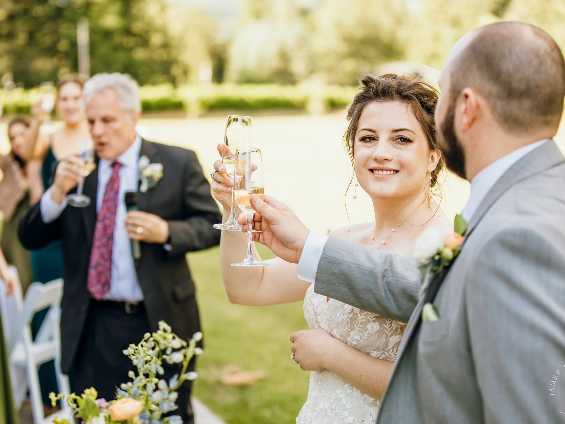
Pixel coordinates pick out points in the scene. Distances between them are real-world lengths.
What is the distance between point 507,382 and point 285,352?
5096 millimetres

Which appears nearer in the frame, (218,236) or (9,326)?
(218,236)

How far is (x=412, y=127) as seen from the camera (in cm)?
217

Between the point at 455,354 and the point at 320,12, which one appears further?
the point at 320,12

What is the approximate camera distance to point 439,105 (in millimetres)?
1360

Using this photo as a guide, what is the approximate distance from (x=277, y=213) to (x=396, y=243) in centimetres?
65

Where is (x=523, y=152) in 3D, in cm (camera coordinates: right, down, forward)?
(56, -14, 127)

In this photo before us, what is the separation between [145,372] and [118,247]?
90.7 inches

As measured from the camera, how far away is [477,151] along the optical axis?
132 cm

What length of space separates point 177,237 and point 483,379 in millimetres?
2694

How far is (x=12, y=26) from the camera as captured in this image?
40.5 m

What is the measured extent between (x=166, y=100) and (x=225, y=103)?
458cm

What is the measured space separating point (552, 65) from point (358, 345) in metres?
1.31

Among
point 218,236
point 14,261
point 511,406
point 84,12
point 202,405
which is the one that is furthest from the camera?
point 84,12

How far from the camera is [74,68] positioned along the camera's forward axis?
42.6 meters

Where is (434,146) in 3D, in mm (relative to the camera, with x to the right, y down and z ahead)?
(618, -266, 2249)

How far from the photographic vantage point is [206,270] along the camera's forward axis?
9197 mm

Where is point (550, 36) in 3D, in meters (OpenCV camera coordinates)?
(0.61, -0.40, 1.24)

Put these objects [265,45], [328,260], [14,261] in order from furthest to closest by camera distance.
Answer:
1. [265,45]
2. [14,261]
3. [328,260]

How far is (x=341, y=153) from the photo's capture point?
2232 centimetres

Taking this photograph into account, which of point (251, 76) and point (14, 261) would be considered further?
point (251, 76)

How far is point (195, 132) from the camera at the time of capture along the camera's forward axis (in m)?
28.7

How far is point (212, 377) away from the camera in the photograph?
214 inches
